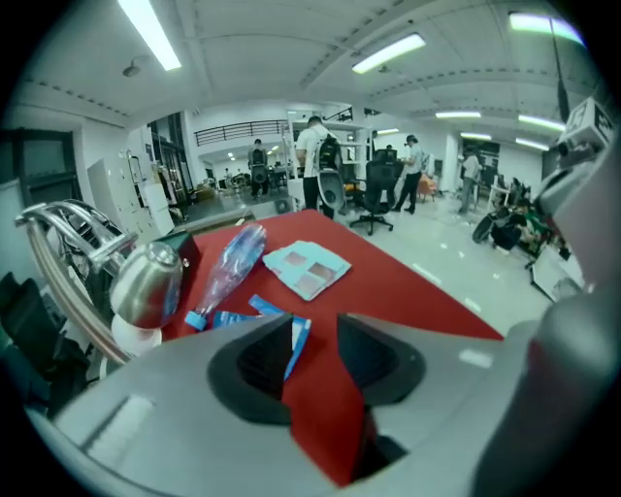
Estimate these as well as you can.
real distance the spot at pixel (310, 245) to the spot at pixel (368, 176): 173.6 centimetres
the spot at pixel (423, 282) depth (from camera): 21.3 centimetres
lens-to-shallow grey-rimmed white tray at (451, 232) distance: can't see any shallow grey-rimmed white tray
